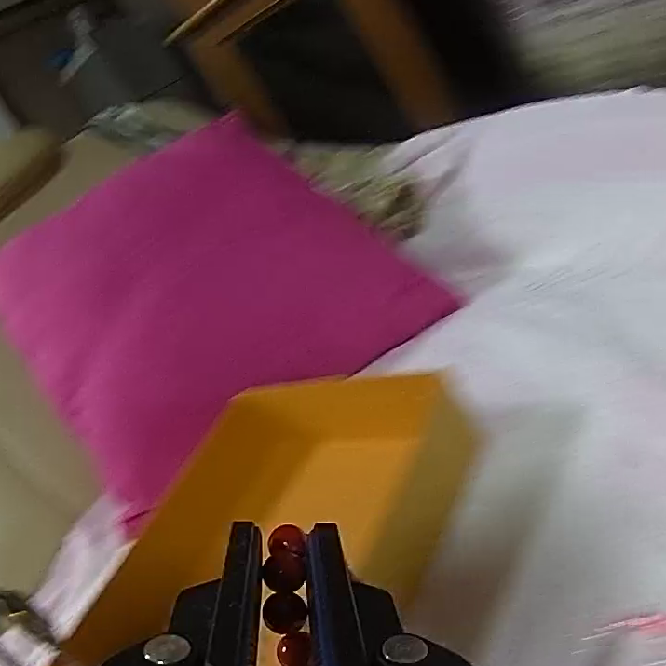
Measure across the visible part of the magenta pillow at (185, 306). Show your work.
True span ≈ 34.9 cm
Opposite edges: (50, 400), (337, 203)
Apparent span = sqrt((337 - 50)^2 + (400 - 203)^2) = 348 px
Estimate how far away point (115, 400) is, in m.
0.491
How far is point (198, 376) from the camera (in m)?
0.490
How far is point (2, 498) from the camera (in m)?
0.555
